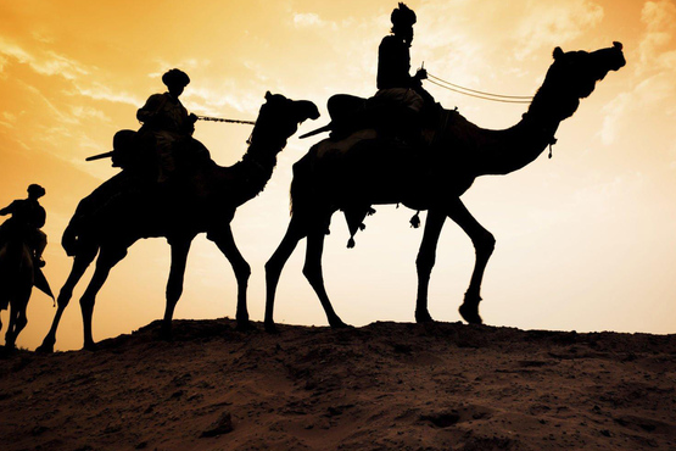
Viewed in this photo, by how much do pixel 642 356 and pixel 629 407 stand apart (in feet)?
4.14

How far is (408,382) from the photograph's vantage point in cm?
378

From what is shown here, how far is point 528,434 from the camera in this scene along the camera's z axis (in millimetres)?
2617

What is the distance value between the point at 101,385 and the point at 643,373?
5303 mm

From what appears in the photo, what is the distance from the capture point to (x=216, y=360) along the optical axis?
16.9 ft

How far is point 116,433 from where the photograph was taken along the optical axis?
3.87 metres

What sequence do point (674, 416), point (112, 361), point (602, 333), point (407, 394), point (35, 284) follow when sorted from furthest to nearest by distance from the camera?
point (35, 284) > point (112, 361) > point (602, 333) > point (407, 394) > point (674, 416)

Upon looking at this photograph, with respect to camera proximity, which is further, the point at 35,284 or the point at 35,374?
the point at 35,284

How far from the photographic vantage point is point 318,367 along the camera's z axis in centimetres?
428

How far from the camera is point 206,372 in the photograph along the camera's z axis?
4802mm

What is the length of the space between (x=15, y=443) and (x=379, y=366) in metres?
3.19

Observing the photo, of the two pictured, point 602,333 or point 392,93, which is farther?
point 392,93

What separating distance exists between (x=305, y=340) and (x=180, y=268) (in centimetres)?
291

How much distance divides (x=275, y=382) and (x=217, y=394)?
1.70 feet

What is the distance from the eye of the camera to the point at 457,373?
388 cm

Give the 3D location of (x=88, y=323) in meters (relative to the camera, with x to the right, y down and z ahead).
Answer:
(-3.99, 1.57, 7.55)

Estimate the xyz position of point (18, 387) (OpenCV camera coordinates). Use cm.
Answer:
(-387, 196, 579)

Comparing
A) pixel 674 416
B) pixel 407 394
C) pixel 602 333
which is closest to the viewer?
pixel 674 416

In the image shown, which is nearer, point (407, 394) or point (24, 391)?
point (407, 394)

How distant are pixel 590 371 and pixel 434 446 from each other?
1.92 meters

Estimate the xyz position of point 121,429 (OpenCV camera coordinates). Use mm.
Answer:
(-1796, 1700, 3920)

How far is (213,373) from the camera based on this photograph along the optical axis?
4701mm

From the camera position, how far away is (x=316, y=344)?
4.95m
